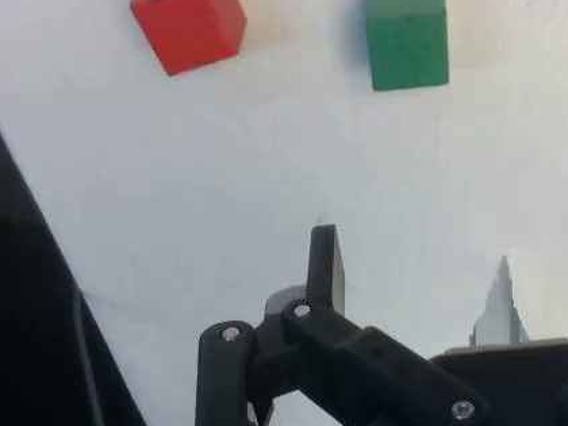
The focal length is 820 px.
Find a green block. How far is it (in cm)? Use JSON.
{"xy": [409, 43], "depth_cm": 49.9}
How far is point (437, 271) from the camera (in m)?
0.698
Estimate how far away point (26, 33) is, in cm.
55.6
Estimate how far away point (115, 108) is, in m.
0.595
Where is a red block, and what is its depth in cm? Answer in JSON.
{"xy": [187, 26], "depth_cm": 49.4}
